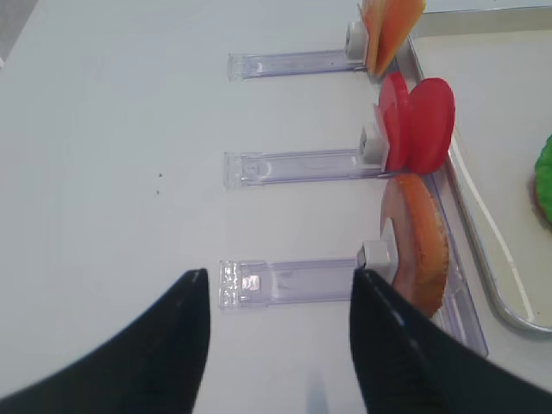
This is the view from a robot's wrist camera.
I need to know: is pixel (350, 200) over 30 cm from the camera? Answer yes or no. Yes.
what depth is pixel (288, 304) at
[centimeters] 32.7
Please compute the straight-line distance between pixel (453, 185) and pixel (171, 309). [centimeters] 31.0
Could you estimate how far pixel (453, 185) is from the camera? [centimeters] 35.1
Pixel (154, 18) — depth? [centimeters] 57.5
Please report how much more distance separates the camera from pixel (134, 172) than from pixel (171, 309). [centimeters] 32.9
